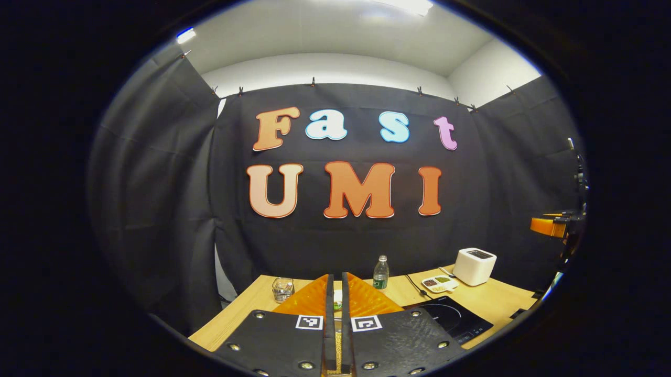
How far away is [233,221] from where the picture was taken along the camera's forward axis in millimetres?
821

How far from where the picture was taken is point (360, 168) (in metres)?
0.814

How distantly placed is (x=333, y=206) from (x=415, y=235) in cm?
46.0

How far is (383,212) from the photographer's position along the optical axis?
785 millimetres

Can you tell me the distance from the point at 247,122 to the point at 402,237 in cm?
111.9

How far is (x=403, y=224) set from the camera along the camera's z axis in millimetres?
771

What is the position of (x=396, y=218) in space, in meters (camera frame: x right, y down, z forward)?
(0.297, 0.154, 0.778)

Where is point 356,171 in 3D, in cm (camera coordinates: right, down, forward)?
(10.3, -11.0, 81.3)

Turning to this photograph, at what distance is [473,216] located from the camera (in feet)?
2.359

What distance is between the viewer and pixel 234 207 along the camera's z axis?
824 millimetres

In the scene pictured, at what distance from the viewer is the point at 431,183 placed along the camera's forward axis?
77.3 centimetres

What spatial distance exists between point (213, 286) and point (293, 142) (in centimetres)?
103.3

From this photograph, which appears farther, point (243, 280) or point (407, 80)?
point (407, 80)

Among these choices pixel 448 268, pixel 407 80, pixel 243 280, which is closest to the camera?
pixel 448 268

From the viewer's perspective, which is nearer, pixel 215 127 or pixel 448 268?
pixel 448 268

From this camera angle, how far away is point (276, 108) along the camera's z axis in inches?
32.42

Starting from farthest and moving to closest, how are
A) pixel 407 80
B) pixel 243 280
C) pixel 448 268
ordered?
1. pixel 407 80
2. pixel 243 280
3. pixel 448 268

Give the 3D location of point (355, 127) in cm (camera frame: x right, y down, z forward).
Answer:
(10.4, -38.9, 83.7)

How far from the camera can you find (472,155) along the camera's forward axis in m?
0.768

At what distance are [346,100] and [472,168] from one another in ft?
2.905

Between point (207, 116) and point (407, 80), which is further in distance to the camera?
point (407, 80)

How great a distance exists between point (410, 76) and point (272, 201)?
56.18 inches

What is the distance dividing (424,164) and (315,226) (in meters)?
0.672
